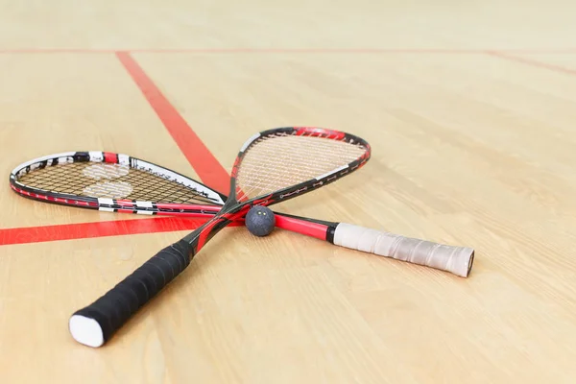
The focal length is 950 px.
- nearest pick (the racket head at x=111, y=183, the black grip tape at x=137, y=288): the black grip tape
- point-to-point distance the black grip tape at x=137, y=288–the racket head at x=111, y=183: 0.3 m
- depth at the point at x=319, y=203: 1.4 m
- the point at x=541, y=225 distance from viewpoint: 1.4 m
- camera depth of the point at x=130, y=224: 1.3 m
